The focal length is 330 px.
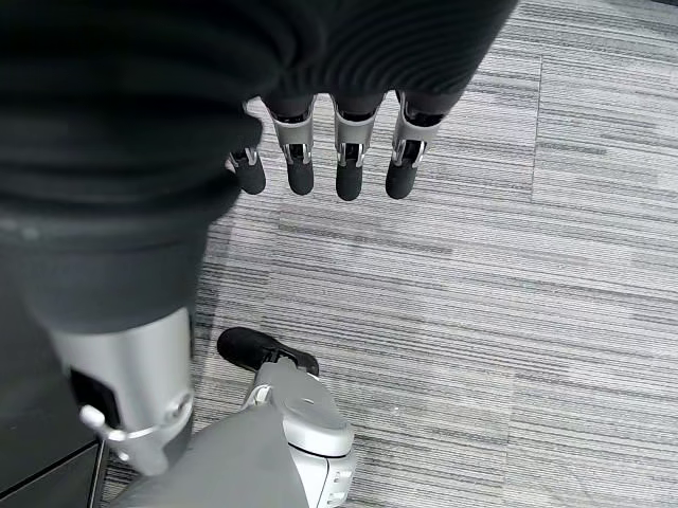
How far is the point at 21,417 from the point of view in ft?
0.97

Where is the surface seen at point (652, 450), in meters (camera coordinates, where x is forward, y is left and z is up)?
(0.523, -0.526, -0.290)

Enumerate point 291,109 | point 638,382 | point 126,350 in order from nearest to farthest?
point 126,350, point 291,109, point 638,382

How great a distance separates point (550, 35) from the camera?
0.62 meters

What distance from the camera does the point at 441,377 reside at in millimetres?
557

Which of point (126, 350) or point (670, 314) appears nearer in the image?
point (126, 350)

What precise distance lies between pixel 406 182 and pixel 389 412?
1.586 feet

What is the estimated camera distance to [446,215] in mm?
590

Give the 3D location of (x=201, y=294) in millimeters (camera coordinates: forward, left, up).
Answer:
(602, 219, -46)

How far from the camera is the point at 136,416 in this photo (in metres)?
0.08

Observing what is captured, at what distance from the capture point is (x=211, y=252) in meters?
0.61

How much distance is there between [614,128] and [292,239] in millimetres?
607

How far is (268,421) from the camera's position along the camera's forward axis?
0.25 metres

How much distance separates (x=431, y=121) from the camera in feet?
0.42

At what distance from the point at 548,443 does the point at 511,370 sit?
126 millimetres

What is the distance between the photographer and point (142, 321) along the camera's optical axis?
70 mm

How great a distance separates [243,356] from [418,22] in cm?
55.6

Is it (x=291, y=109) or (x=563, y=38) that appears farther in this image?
(x=563, y=38)

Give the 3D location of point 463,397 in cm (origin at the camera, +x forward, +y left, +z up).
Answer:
(55.2, -23.1, -21.1)

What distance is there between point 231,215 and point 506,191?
49.5 cm

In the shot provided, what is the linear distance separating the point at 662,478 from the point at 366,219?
2.084ft

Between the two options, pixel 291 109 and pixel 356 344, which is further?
pixel 356 344

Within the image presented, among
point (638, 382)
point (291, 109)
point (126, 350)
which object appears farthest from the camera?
point (638, 382)
